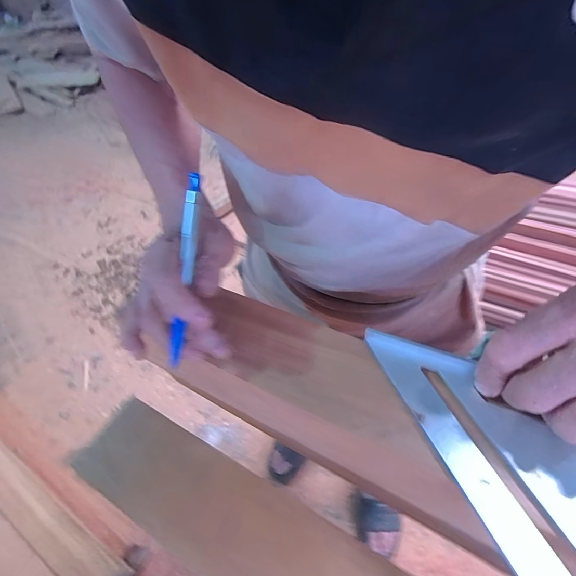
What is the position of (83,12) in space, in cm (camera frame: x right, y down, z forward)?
(-16.9, -22.8, 26.7)

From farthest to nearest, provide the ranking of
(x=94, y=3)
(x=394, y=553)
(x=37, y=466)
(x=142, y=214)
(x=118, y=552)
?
(x=142, y=214) → (x=37, y=466) → (x=394, y=553) → (x=118, y=552) → (x=94, y=3)

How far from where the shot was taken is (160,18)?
0.19 metres

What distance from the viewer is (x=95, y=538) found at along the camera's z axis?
78.2 cm

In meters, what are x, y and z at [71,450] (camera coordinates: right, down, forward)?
(-0.690, 0.519, 1.026)

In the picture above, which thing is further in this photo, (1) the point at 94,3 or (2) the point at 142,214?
(2) the point at 142,214

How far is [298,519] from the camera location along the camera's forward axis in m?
0.25

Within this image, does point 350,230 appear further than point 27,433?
No

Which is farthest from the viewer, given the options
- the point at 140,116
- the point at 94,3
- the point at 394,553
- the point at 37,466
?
the point at 37,466

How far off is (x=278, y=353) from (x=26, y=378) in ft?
4.76

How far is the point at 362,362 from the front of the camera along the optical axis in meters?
0.27

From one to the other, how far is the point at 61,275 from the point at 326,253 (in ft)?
6.20

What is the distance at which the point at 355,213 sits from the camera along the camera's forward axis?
0.26 m

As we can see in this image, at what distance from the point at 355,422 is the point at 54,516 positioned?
994mm

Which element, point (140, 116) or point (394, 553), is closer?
point (140, 116)

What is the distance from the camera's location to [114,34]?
270 millimetres

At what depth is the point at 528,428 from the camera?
21.4cm

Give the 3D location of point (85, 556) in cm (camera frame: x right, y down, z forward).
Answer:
(-47.0, 62.3, 74.8)

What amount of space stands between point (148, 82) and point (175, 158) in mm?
82

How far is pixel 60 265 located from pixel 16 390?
0.80m

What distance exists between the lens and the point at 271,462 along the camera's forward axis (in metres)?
1.00

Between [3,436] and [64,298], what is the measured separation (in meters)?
0.75

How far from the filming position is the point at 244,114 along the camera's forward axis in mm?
217
